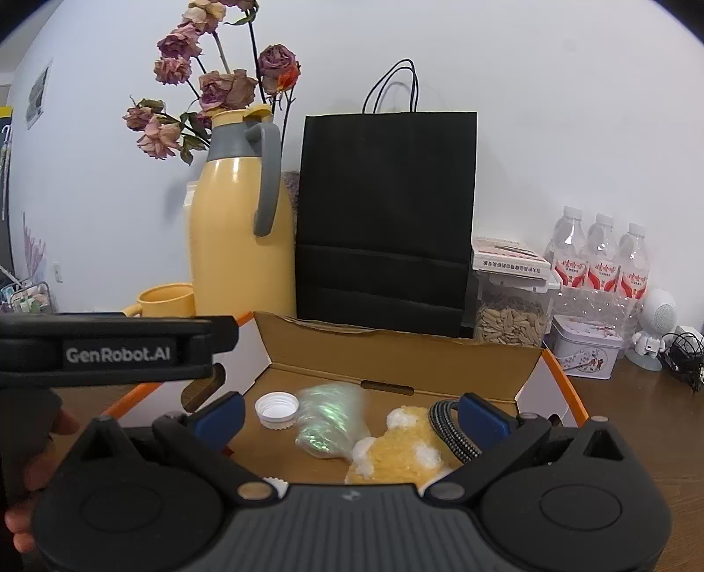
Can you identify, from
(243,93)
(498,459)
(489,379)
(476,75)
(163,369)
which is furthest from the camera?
(476,75)

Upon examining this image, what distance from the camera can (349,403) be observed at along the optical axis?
0.24 metres

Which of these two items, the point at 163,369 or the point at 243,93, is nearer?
the point at 163,369

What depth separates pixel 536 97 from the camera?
1.239ft

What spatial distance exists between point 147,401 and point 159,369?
144 mm

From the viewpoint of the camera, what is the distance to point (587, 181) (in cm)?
39.7

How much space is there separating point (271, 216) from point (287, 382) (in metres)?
0.18

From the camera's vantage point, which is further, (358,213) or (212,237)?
(358,213)

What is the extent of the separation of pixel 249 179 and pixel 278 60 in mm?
180

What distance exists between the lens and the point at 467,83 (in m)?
0.41

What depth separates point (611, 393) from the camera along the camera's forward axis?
1.082 ft

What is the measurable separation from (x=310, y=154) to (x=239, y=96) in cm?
13.8

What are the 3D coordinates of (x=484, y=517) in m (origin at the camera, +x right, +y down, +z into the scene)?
(0.023, 0.035, 0.047)

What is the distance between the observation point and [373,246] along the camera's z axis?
0.45m

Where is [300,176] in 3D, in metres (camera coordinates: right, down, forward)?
(-0.077, -0.209, 0.449)

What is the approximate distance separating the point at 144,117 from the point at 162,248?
1.236ft

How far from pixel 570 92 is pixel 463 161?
281 millimetres

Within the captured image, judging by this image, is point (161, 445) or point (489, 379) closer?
point (161, 445)

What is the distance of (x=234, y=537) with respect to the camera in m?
0.04

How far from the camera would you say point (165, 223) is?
2.312 ft

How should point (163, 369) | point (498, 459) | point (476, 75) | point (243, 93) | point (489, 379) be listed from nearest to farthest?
point (498, 459) → point (163, 369) → point (489, 379) → point (243, 93) → point (476, 75)

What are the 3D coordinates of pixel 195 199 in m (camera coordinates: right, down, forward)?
(-0.193, -0.144, 0.350)

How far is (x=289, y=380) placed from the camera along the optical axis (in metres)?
0.36
